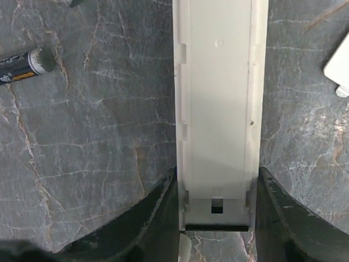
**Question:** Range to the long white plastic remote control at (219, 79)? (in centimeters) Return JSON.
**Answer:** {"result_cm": 11}

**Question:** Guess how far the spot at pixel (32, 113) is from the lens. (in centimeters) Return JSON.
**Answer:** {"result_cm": 16}

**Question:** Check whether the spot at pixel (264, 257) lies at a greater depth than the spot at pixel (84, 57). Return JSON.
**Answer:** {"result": false}

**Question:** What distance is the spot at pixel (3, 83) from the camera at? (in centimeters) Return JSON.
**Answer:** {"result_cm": 15}

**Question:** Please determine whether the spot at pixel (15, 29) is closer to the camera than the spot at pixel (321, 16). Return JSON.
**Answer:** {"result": false}

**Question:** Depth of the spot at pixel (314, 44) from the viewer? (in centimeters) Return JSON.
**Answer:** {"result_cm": 12}

